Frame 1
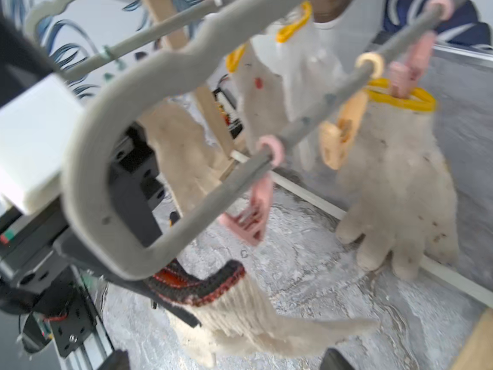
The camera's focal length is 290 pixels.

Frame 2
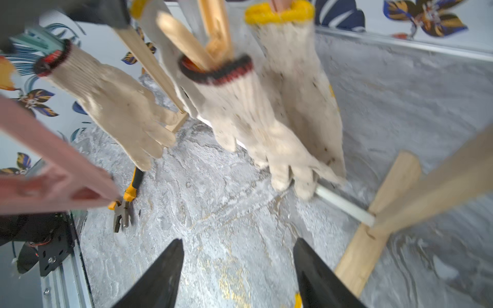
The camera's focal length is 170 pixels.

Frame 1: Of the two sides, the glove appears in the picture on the right.
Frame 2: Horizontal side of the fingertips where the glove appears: left
